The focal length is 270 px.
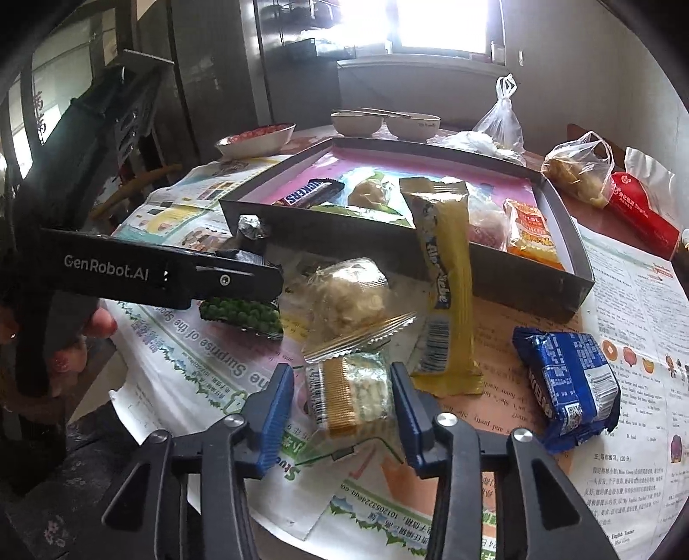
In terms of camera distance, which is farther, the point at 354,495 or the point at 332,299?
the point at 332,299

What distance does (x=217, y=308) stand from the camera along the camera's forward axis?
134 mm

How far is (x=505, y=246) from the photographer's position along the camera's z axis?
0.15m

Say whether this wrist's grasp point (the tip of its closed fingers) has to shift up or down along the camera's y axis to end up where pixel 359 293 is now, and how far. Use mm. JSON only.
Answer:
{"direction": "up", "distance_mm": 40}

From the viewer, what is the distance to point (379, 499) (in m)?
0.09

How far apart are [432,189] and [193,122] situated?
4.327ft

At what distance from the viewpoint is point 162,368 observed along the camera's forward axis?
13.8cm

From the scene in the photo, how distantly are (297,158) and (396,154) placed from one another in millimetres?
137

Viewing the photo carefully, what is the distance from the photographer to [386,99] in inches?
41.61

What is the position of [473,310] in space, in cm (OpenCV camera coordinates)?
(8.4, 0.6, 15.4)

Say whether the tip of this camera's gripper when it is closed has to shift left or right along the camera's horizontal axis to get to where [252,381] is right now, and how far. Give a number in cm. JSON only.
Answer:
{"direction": "left", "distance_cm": 5.0}

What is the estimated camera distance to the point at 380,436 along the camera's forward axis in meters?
0.10

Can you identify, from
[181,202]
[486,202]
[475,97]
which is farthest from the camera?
[475,97]

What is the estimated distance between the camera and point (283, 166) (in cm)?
27.8

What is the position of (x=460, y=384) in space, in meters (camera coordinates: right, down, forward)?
(0.059, 0.041, 0.118)

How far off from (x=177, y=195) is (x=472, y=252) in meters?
0.44

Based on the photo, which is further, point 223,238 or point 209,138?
point 209,138

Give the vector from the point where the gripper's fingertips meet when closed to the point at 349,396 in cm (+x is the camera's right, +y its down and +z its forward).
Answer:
(0.2, 0.1, -2.9)

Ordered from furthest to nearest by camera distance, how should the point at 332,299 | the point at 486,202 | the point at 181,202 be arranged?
the point at 181,202 > the point at 486,202 > the point at 332,299

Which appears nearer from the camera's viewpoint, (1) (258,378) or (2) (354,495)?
(2) (354,495)

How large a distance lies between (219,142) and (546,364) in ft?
2.04

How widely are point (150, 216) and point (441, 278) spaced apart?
42.7cm

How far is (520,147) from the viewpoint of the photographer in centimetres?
34.8

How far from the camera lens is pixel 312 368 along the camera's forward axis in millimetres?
112

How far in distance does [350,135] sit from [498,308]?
486mm

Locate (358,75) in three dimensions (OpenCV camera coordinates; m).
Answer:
(0.090, -1.175, 1.000)

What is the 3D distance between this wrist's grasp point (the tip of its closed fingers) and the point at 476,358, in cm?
7.4
